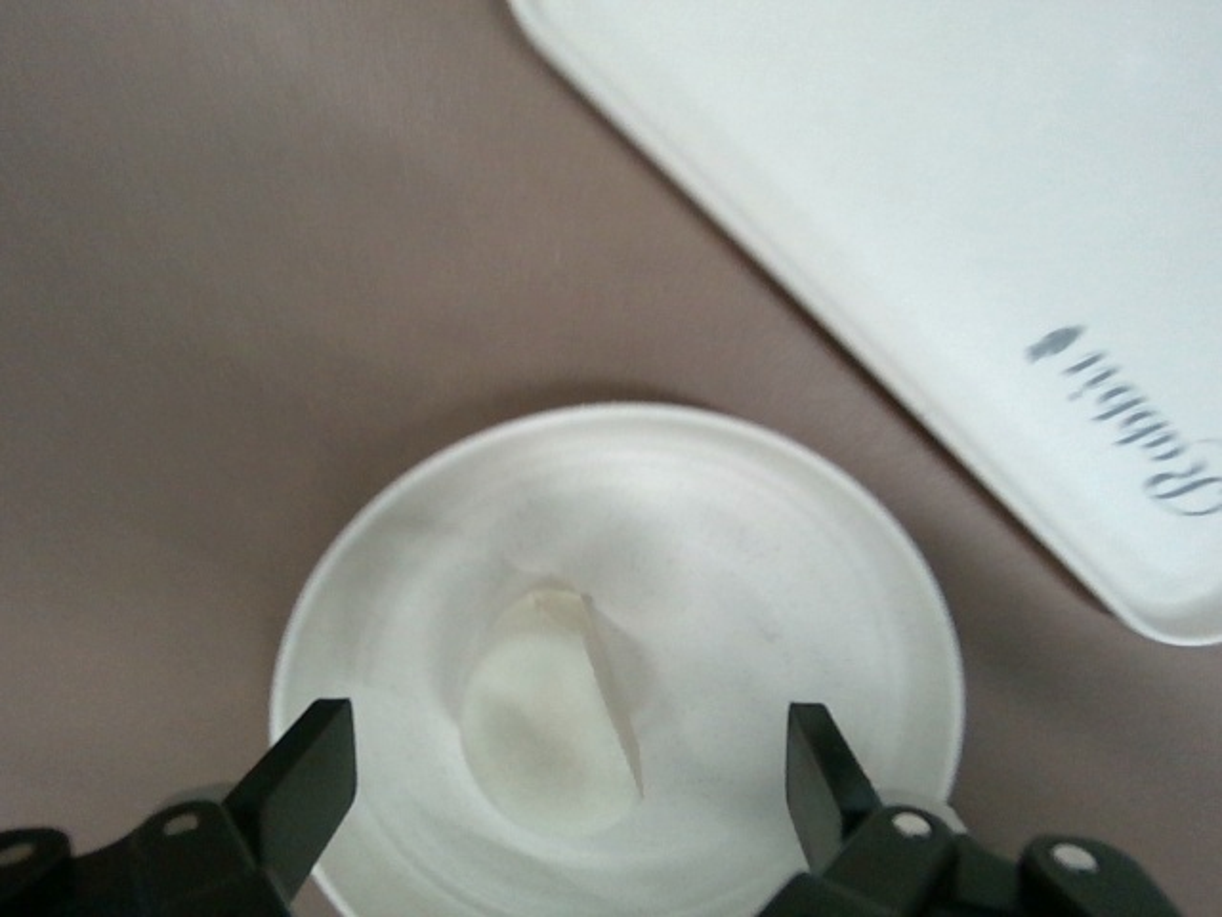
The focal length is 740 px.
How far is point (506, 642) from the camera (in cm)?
21.5
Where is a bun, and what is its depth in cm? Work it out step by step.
Location: (554, 717)
Edges: (507, 622), (572, 836)
Span in the image = √((572 − 507)² + (836 − 622)²) = 224 px
Physical span ≈ 6.1 cm
Distance = focal length × physical span / span in the image = 740 × 6.1 / 224 = 20.2 cm
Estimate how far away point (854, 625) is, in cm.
23.0
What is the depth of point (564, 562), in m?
0.22
